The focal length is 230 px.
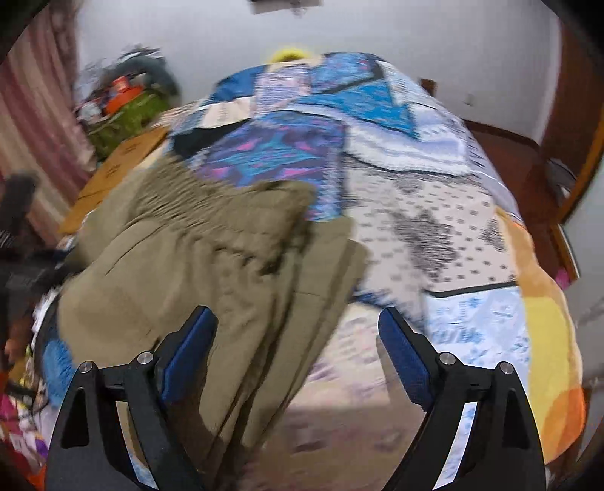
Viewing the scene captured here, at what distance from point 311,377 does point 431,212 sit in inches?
10.08

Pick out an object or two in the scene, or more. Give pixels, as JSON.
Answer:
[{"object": "pants", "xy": [196, 257]}]

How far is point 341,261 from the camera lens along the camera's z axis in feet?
0.482

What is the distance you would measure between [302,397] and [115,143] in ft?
6.291

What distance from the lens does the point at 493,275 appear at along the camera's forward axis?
0.180 metres

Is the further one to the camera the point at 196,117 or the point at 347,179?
the point at 196,117

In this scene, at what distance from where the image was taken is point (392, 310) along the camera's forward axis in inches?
3.87

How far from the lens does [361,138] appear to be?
347mm

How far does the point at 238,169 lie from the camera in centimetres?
25.8

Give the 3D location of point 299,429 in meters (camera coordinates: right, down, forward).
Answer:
(0.002, 0.086, 0.089)

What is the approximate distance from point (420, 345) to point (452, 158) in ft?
1.292

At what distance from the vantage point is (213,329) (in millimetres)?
100

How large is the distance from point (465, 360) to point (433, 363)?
0.148 m

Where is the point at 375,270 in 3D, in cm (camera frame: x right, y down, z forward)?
(6.1, 1.5, 17.1)

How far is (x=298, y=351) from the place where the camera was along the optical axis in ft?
0.369

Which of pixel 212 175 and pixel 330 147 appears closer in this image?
pixel 212 175

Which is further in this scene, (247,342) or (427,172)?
(427,172)

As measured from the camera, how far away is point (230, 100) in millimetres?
607
